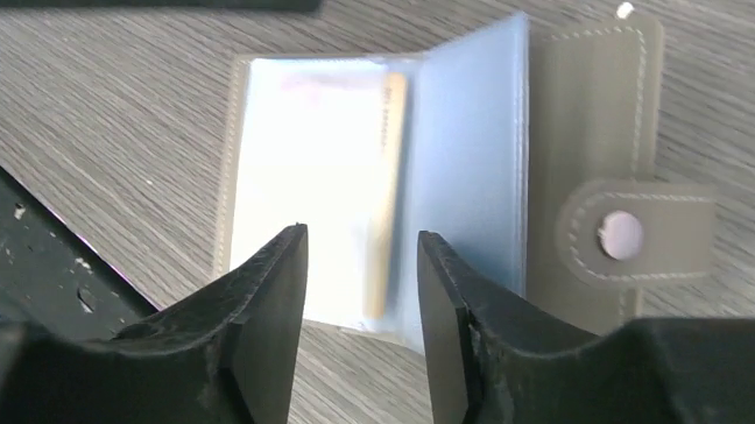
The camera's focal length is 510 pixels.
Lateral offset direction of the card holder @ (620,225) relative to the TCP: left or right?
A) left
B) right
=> B
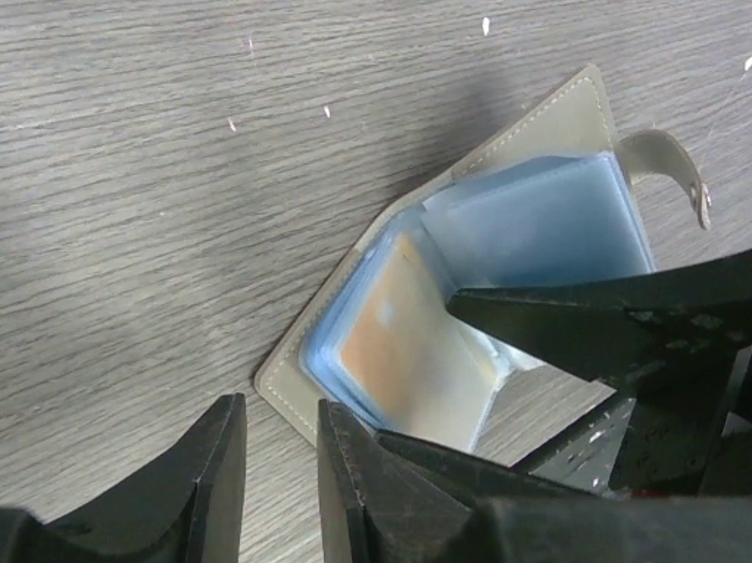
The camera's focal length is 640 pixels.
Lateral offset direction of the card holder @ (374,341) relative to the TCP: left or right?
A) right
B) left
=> A
